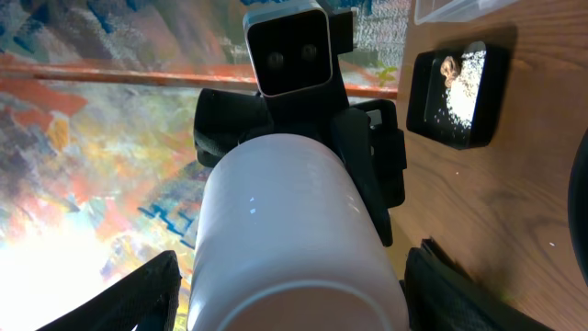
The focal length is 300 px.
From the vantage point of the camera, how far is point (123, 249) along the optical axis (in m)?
1.129

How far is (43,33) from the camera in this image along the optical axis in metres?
0.888

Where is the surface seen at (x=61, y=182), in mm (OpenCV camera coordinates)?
(-808, 64, 1036)

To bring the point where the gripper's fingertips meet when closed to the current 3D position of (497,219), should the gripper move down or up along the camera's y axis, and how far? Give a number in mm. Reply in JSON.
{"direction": "down", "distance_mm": 56}

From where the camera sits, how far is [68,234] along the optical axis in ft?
3.615

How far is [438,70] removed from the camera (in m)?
0.659

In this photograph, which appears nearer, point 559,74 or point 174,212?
point 559,74

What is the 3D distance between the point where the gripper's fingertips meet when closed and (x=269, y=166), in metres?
0.035

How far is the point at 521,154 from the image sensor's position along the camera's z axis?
44.1 centimetres

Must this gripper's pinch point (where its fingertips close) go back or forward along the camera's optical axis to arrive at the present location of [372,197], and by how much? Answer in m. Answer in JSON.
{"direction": "forward", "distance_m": 0.021}

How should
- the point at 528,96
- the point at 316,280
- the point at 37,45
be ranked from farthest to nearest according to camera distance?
the point at 37,45 > the point at 528,96 > the point at 316,280

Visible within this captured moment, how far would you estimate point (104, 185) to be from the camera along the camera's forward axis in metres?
1.043

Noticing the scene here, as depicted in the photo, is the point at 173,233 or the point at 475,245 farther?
the point at 173,233

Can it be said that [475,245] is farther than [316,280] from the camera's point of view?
Yes

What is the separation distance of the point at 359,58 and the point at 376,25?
0.341ft

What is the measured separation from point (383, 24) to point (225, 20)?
47.5cm

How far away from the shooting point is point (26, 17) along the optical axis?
874mm

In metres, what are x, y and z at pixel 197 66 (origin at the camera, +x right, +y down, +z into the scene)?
(-0.295, -0.306, 0.932)

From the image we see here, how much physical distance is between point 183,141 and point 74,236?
575mm

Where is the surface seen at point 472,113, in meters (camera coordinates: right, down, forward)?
(0.338, -0.094, 0.552)

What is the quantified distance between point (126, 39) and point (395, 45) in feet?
2.694

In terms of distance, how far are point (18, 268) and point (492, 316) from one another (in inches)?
62.40

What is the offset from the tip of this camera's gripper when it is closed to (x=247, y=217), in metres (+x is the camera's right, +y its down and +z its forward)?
(-0.012, -0.021, -0.015)

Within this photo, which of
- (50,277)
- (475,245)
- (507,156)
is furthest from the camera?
(50,277)

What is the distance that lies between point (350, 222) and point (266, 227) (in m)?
0.023

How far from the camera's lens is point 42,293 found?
118.7 centimetres

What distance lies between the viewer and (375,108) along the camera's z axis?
0.189 metres
